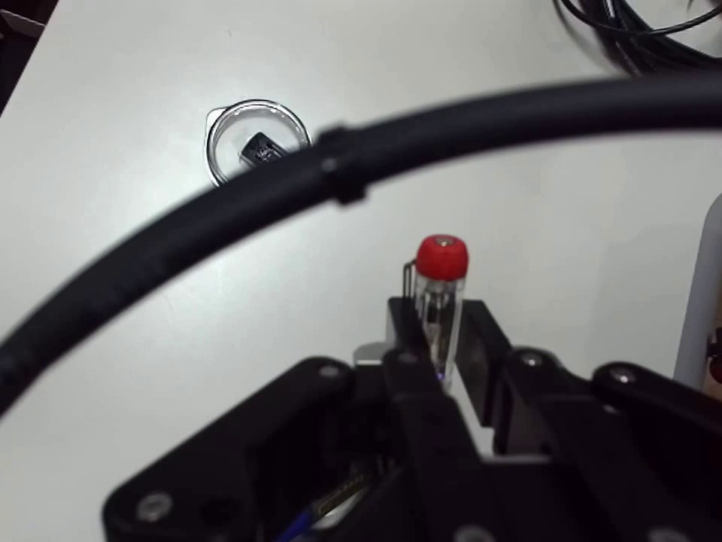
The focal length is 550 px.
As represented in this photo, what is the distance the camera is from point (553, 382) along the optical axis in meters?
0.120

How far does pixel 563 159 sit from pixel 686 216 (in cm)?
11.8

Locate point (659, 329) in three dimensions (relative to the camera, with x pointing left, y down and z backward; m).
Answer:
(-0.244, 0.048, -0.462)

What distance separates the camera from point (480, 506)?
0.075 meters

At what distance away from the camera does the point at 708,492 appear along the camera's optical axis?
0.348 ft

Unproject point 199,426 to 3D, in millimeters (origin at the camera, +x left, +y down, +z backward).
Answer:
(117, 112, -393)

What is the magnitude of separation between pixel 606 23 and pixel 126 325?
1.547ft

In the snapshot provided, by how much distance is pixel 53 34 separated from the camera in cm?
42.7

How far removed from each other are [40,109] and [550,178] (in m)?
0.411

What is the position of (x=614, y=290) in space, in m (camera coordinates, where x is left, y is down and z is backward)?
(-0.208, 0.016, -0.462)

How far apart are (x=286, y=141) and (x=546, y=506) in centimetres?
38.6

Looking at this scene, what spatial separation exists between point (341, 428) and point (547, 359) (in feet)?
0.170

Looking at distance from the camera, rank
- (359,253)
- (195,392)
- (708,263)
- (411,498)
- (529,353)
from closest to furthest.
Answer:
(411,498), (529,353), (195,392), (359,253), (708,263)

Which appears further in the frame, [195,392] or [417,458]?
[195,392]

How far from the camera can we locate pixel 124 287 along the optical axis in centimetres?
7.9

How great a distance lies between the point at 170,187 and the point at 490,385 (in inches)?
13.60

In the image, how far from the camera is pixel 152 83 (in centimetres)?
43.1

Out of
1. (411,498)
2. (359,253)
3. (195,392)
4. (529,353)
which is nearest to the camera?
(411,498)

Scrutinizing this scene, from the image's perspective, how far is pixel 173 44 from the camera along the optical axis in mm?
439

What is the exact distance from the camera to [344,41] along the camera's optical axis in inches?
18.12

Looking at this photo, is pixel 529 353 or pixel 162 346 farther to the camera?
pixel 162 346

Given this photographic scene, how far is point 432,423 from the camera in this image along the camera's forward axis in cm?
9.7

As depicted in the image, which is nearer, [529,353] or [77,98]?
[529,353]
